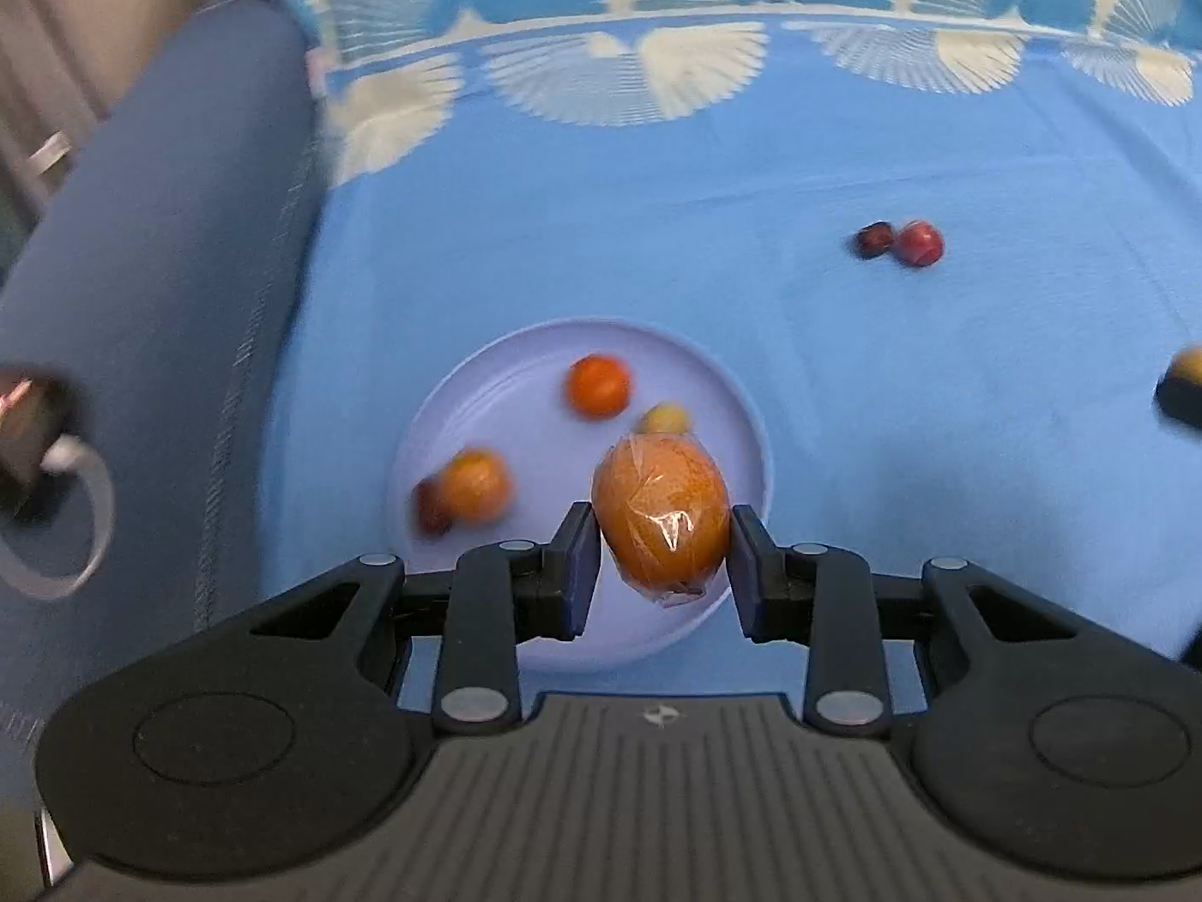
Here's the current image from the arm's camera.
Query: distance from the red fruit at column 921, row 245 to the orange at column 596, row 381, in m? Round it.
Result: 0.23 meters.
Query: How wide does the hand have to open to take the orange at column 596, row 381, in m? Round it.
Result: 0.04 meters.
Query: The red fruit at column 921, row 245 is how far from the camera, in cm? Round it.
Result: 40 centimeters.
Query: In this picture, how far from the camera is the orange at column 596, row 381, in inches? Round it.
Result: 14 inches.
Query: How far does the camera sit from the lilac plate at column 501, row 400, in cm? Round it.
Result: 36 centimeters.
